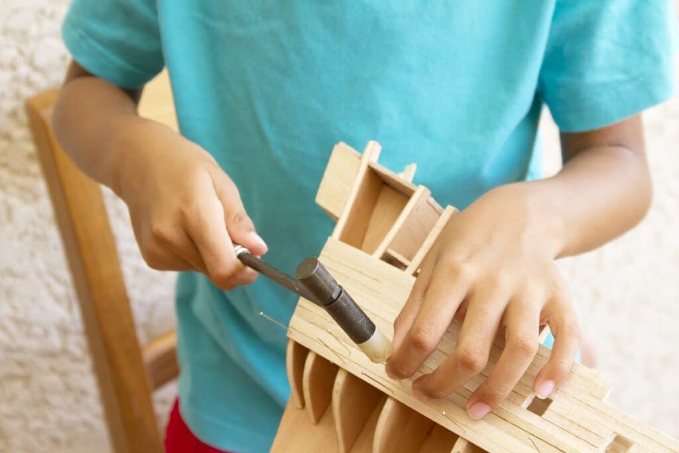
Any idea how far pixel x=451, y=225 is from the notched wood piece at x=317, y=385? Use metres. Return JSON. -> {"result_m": 0.128}
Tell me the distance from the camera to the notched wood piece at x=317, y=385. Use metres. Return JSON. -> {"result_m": 0.629}
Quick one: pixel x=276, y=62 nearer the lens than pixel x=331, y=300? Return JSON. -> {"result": false}
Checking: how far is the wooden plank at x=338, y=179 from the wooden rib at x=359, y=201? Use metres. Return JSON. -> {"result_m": 0.021}
